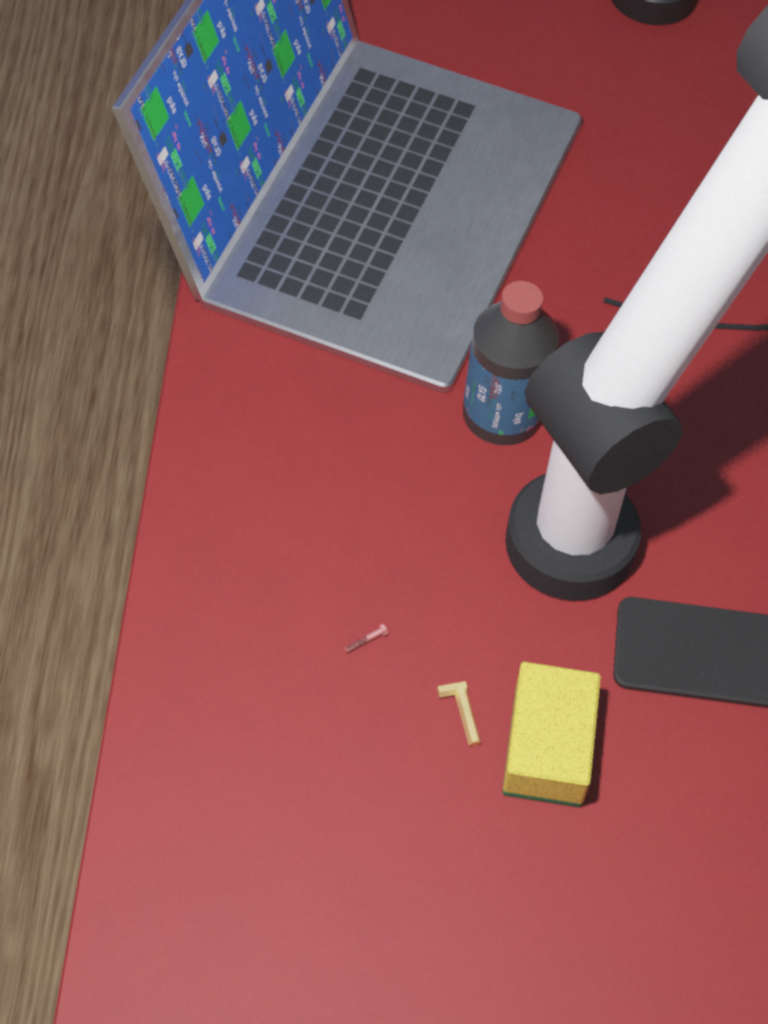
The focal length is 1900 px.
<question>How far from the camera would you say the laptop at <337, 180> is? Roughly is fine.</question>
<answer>1.6 m</answer>
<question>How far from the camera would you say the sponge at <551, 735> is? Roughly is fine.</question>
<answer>1.3 m</answer>
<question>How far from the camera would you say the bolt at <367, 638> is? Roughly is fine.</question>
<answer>1.4 m</answer>
